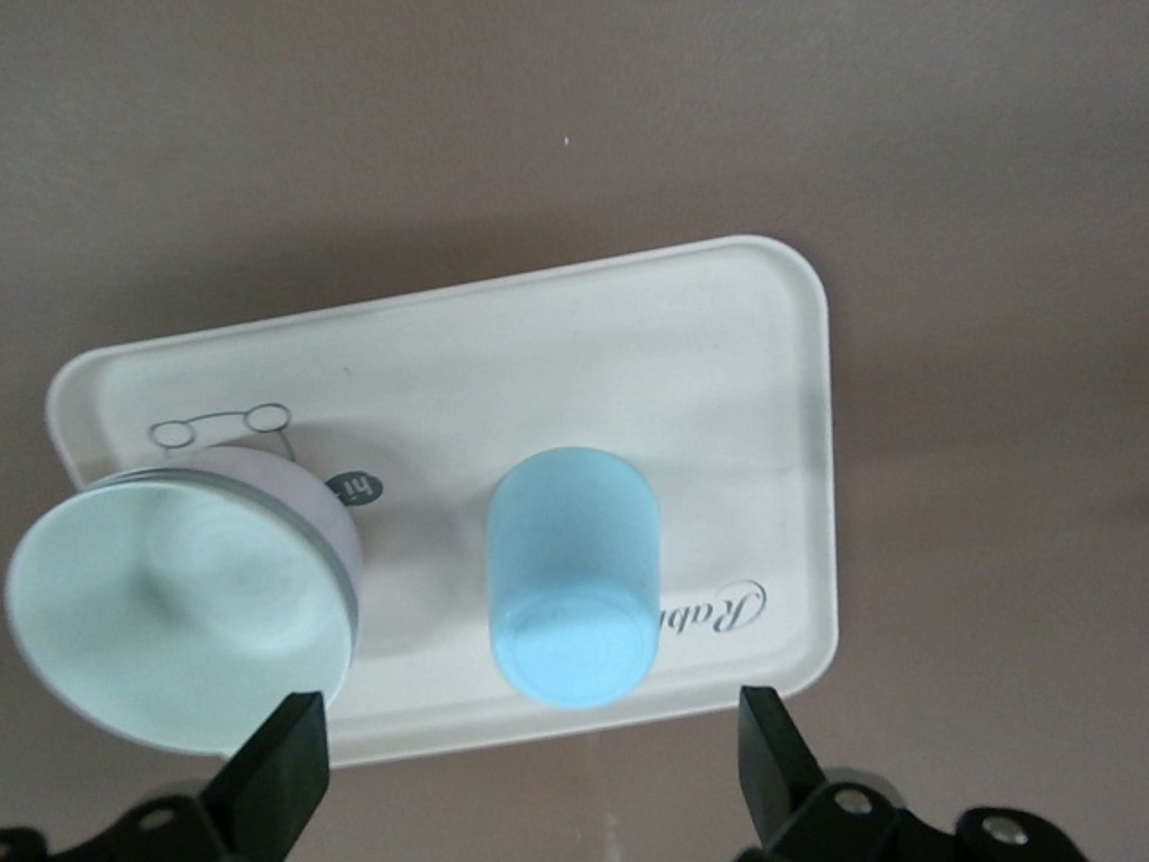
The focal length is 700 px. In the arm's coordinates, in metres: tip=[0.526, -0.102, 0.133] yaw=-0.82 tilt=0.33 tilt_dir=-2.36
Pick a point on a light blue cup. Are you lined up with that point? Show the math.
Light blue cup: pixel (571, 521)
Where the gripper would land: (547, 500)
Gap right in the image ≈ 0.009 m
Gap up in the image ≈ -0.003 m
Image right, in the arm's axes = (cos(yaw), sin(yaw)) = (cos(-0.82), sin(-0.82)) = (0.682, -0.731)
Image up, in the arm's axes = (-sin(yaw), cos(yaw)) = (0.731, 0.682)
Move = gap right × image right + gap up × image up = 0.009 × (0.682, -0.731) + (-0.003) × (0.731, 0.682) = (0.004, -0.009) m
Goal = tip + move = (0.526, -0.102) + (0.004, -0.009) = (0.530, -0.111) m
Distance to move = √(0.004² + (-0.009)²) = 0.010 m
Lined up (within 0.02 m)? 0.010 < 0.02, so yes
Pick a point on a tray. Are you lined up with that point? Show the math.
Tray: pixel (679, 360)
Where the gripper would land: (547, 500)
Gap right in the image ≈ 0.053 m
Gap up in the image ≈ 0.038 m
Image right, in the arm's axes = (cos(yaw), sin(yaw)) = (cos(-0.82), sin(-0.82)) = (0.682, -0.731)
Image up, in the arm's axes = (-sin(yaw), cos(yaw)) = (0.731, 0.682)
Move = gap right × image right + gap up × image up = 0.053 × (0.682, -0.731) + 0.038 × (0.731, 0.682) = (0.064, -0.013) m
Goal = tip + move = (0.526, -0.102) + (0.064, -0.013) = (0.590, -0.115) m
Distance to move = √(0.064² + (-0.013)²) = 0.065 m
Lined up (within 0.02 m)? 0.065 ≥ 0.02, so no
